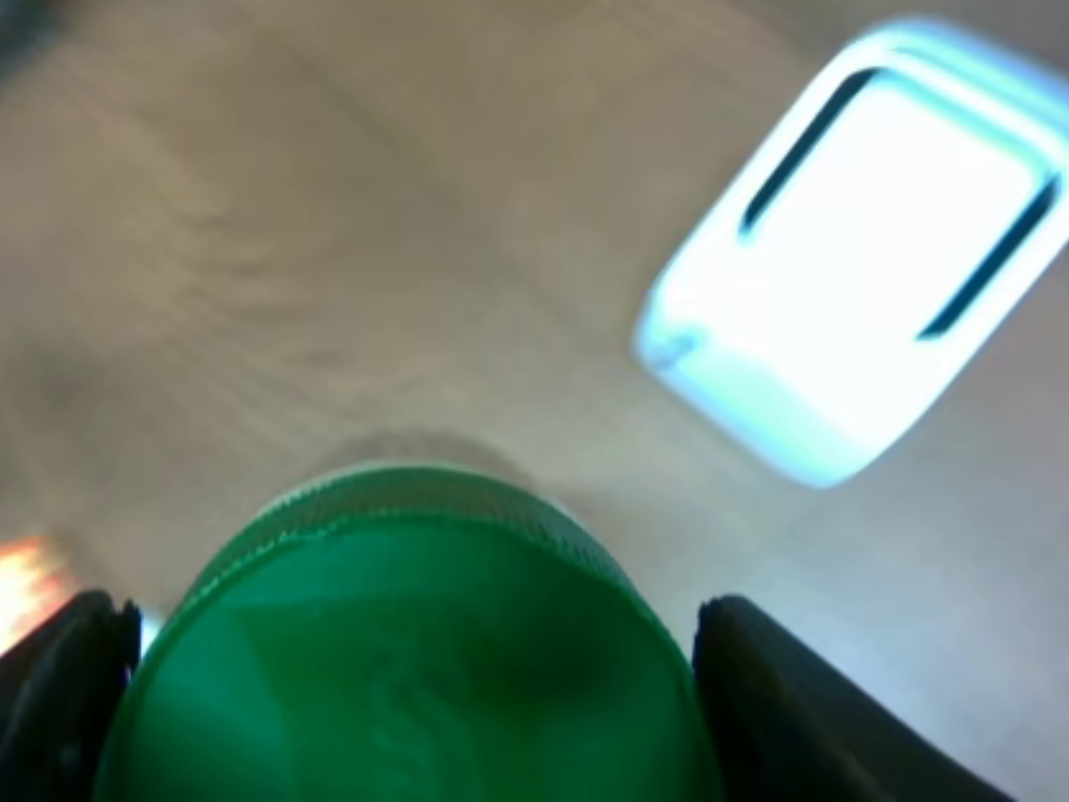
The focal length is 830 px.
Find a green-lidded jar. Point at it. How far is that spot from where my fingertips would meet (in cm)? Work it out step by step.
Where the fingertips would meet: at (437, 642), depth ≈ 9.5 cm
Green-lidded jar: at (414, 649), depth ≈ 7.9 cm
Forward = object depth - fingertip depth = 7.9 - 9.5 = -1.6 cm
Right of the fingertips ≈ -0.2 cm
Down from the fingertips ≈ -0.5 cm
Distance = sqrt(forward^2 + right^2 + down^2) = sqrt((-1.6)^2 + (-0.2)^2 + (-0.5)^2) = 1.7 cm
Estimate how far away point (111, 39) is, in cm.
45.3
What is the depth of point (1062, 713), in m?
0.265
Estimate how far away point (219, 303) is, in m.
0.381
